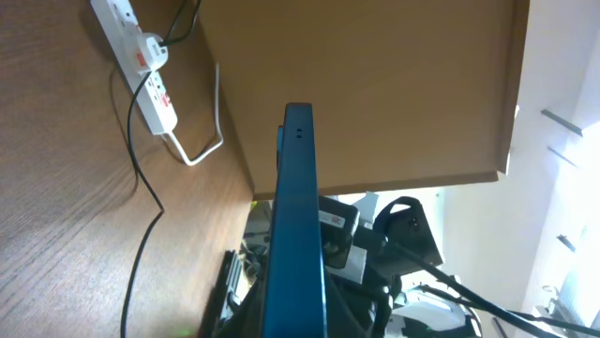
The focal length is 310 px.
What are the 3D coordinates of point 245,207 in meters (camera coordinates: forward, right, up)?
(0.912, -0.166, -0.112)

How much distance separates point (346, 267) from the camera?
0.21 meters

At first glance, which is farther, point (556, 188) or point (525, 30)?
point (556, 188)

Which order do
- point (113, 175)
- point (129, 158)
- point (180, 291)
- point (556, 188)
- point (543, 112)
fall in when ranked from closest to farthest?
point (113, 175), point (129, 158), point (180, 291), point (543, 112), point (556, 188)

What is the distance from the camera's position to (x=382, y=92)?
82.4 cm

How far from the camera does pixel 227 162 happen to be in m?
0.83

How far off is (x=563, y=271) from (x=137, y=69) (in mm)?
3613

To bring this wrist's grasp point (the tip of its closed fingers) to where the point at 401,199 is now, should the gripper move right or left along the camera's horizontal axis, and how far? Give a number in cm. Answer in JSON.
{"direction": "right", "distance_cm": 9.8}

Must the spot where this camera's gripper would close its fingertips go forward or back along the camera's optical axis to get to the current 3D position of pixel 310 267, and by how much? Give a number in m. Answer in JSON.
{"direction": "back", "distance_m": 0.020}

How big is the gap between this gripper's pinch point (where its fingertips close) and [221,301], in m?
0.62

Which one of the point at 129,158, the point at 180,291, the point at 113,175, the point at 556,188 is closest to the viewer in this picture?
the point at 113,175

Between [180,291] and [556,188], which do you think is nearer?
[180,291]

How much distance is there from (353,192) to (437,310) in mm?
594

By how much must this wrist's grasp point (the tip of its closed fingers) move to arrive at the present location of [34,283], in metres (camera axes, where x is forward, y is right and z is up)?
(0.185, -0.247, -0.072)

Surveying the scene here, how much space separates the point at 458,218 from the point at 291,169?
332.6 centimetres

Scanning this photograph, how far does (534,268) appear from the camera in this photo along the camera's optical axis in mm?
3084

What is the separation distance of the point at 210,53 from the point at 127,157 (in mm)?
488

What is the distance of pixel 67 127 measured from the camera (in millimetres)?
343

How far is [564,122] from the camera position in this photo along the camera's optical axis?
2303 mm

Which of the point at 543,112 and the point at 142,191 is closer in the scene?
the point at 142,191

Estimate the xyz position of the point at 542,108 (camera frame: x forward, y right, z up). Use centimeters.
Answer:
(238.8, 191.8, 48.4)

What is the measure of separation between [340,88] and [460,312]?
1.946 feet

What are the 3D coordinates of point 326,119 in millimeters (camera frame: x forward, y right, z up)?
(882, 75, 144)

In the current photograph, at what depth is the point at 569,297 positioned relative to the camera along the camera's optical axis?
2.60 m

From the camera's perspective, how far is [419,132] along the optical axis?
0.87 metres

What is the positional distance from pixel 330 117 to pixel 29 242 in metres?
0.72

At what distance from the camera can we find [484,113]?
0.82 m
